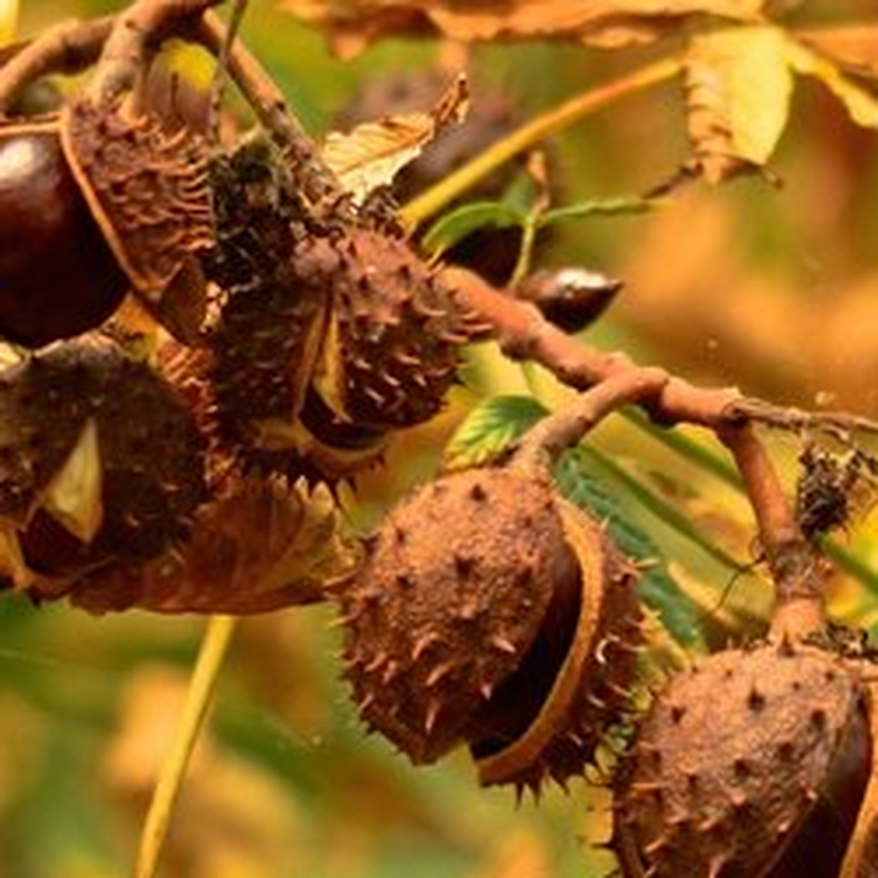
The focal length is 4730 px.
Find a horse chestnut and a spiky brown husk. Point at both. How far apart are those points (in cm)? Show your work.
Horse chestnut: at (494, 627), depth ~ 68.8 cm
Spiky brown husk: at (271, 334), depth ~ 70.2 cm
Offset across the image ~ 5.4 cm
Depth offset = 70.2 - 68.8 = 1.4 cm
Total distance = sqrt(offset across the image**2 + depth offset**2) = sqrt(5.4**2 + 1.4**2) = 5.6 cm
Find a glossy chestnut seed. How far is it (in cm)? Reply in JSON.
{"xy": [19, 239], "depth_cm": 67.9}
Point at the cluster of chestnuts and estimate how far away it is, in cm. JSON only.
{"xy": [89, 341], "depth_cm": 70.3}
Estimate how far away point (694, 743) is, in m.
0.679
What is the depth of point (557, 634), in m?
0.696
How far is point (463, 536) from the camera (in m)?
0.691
